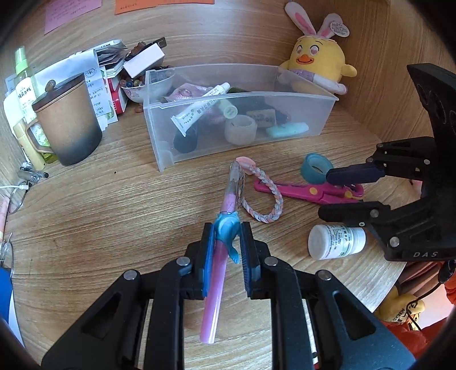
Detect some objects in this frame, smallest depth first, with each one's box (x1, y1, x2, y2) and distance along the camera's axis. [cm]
- white pill bottle: [308, 225, 366, 260]; 11.2 cm
- white ointment tube: [171, 83, 230, 137]; 14.9 cm
- braided hair tie: [236, 157, 283, 223]; 17.4 cm
- clear plastic bin: [144, 64, 338, 171]; 17.6 cm
- blue tape roll: [300, 153, 334, 185]; 18.9 cm
- white small box: [123, 44, 165, 78]; 22.3 cm
- yellow plush toy: [280, 2, 357, 94]; 27.0 cm

